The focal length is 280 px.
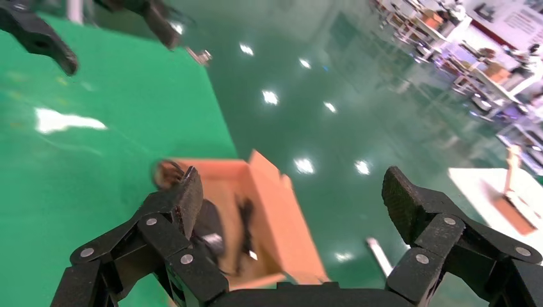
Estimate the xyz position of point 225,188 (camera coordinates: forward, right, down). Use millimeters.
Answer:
(579, -100, 66)

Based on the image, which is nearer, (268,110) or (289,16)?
(268,110)

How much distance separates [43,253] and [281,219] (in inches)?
15.76

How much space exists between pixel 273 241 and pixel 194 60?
1.988 feet

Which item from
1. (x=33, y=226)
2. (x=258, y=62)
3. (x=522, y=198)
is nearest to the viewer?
(x=33, y=226)

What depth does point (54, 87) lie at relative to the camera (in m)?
0.555

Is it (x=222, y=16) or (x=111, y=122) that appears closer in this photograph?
(x=111, y=122)

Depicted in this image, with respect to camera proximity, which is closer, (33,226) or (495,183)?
(33,226)

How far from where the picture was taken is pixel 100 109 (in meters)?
0.571

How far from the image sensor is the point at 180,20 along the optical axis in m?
2.439

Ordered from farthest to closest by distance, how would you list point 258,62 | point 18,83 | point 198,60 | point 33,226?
1. point 258,62
2. point 198,60
3. point 18,83
4. point 33,226

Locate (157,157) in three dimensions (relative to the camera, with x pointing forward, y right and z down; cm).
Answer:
(55.7, -23.2, 0.1)

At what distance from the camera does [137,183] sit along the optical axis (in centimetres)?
50.1

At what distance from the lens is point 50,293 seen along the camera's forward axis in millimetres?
350

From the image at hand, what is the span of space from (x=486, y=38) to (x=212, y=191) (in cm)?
656.9

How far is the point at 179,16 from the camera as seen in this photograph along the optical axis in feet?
8.091

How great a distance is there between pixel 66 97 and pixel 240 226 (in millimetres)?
430

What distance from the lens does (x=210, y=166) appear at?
0.562 m

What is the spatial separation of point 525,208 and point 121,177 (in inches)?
68.77

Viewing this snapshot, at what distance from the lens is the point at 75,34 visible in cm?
68.1

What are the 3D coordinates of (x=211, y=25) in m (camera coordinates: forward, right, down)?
(2.564, -0.570, -1.208)

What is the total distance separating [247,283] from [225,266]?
0.155 feet

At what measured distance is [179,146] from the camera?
1.974ft
